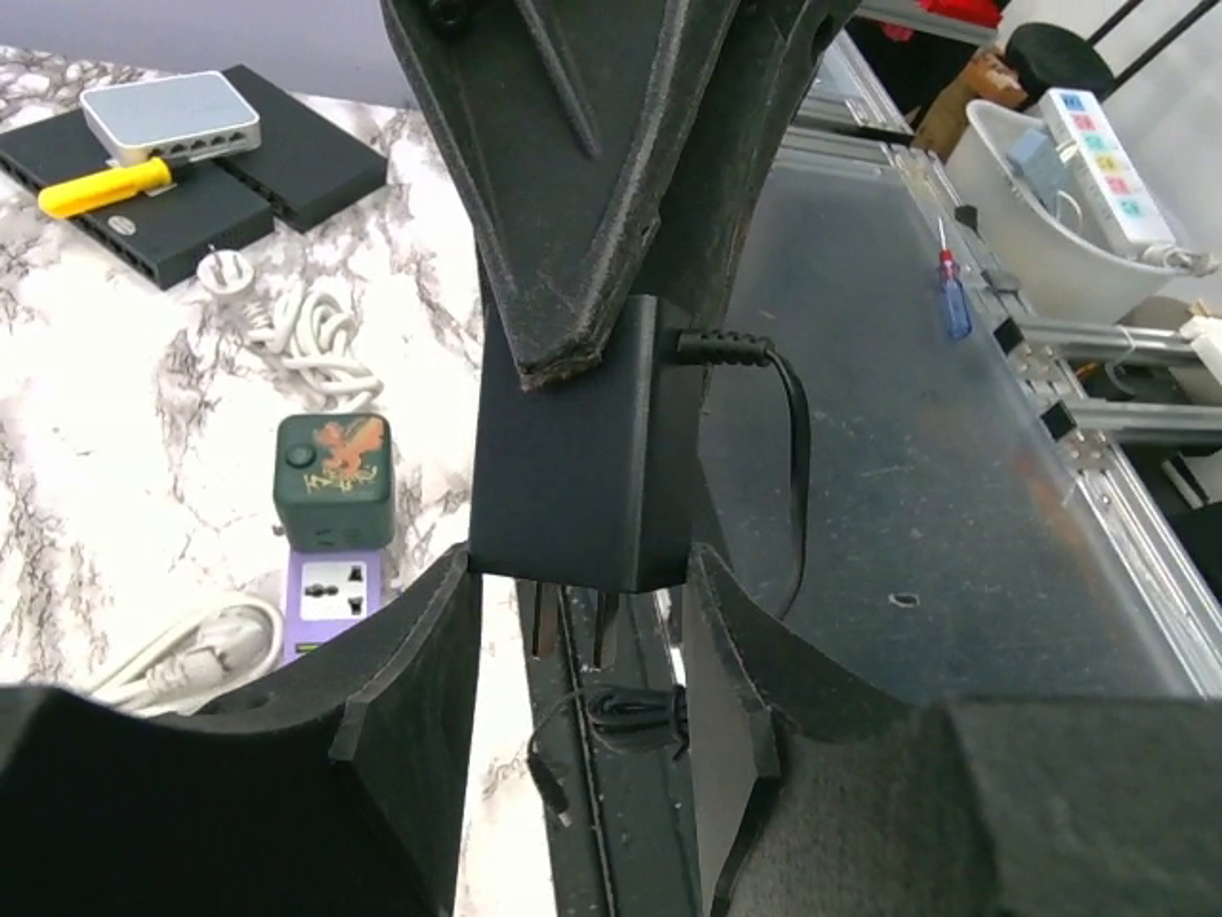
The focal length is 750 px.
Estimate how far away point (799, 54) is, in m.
0.143
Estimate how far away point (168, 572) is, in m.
0.417
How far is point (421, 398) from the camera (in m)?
0.532
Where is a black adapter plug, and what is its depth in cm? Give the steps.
Pixel: (587, 459)
Opposite edges: (477, 432), (696, 449)
Size in the image = √((696 − 477)² + (449 − 432)²) = 220 px
Real size ≈ 3.8 cm
Depth = focal length × real size ÷ size in the image = 750 × 3.8 ÷ 220 = 13.0 cm
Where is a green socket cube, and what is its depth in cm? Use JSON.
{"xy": [333, 488], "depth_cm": 37.5}
